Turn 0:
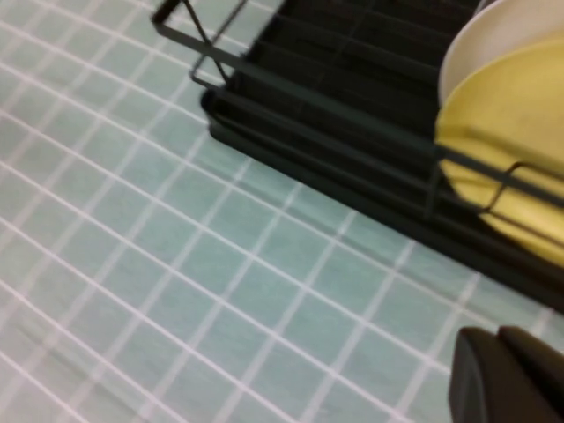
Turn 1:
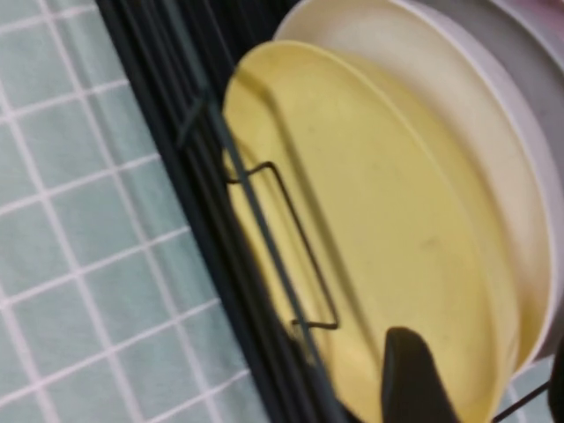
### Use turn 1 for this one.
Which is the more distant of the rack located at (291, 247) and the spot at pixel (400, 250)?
rack located at (291, 247)

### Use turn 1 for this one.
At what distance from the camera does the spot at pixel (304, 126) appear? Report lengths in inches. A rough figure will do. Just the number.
10

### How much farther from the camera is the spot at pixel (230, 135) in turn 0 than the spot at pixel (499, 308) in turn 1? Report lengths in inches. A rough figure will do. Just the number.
10

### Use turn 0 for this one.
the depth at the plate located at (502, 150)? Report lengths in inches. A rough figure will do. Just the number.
12

